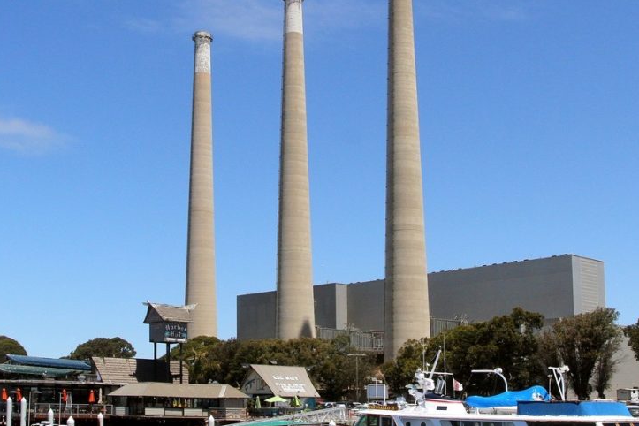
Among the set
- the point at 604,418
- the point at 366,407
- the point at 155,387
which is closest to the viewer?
the point at 604,418

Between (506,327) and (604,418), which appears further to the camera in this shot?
(506,327)

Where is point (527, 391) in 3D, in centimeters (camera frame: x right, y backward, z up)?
(954, -4396, -823)

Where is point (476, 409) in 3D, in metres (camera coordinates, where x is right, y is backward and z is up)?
(7.02, -42.76, -8.78)

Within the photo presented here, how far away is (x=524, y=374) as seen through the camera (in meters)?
76.8

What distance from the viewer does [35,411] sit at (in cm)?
7554

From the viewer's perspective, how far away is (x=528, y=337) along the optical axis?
7771cm

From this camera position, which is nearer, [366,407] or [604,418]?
[604,418]

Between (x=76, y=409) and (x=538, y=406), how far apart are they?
4572cm

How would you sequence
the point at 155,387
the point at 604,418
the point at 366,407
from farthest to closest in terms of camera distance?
the point at 155,387, the point at 366,407, the point at 604,418

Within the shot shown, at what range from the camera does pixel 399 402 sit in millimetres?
45800

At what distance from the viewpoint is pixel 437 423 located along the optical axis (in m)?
41.3

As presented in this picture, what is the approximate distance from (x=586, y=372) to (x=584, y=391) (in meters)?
1.63

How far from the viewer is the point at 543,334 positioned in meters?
78.1

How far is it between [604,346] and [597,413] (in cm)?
3984

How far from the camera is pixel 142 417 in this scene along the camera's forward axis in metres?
71.4

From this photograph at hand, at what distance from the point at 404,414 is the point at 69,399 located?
4386cm

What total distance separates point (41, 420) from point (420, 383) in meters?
42.6

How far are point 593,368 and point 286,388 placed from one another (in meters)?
25.3

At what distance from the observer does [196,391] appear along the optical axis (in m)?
75.0

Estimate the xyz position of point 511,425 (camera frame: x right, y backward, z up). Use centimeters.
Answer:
(784, -3917, -870)

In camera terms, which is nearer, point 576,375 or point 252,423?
point 252,423

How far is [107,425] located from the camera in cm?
7361
